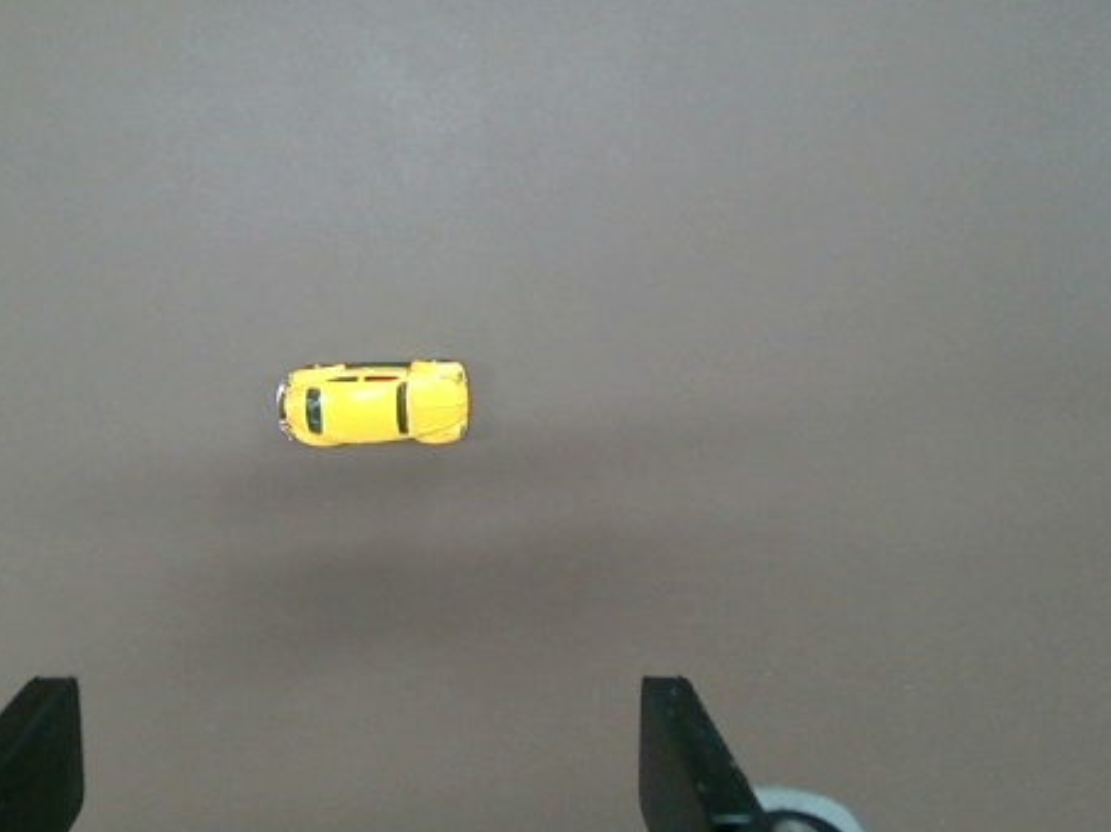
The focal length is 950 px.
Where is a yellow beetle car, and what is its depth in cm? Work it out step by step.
Location: (419, 397)
Edges: (277, 405), (468, 401)
Size in the image = sqrt((468 - 277)^2 + (405 - 401)^2) = 191 px
Real size: about 10.9 cm
Distance = focal length * real size / size in the image = 950 * 10.9 / 191 = 54.2 cm
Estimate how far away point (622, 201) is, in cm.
54.5
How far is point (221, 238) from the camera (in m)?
0.548
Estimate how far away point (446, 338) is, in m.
0.554
